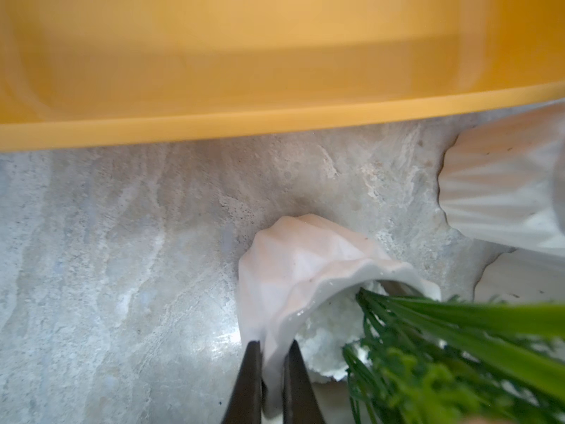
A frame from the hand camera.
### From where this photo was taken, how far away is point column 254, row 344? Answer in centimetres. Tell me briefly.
8.7 centimetres, roughly.

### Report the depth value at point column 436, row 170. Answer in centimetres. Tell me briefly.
20.0 centimetres from the camera.

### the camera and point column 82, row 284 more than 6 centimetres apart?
Yes

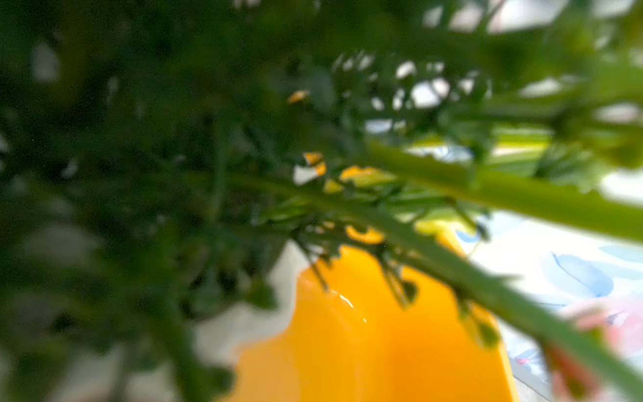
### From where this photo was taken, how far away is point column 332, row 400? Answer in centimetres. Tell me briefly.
14.7 centimetres, roughly.

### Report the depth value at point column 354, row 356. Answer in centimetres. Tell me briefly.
16.7 centimetres from the camera.

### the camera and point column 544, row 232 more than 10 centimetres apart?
Yes

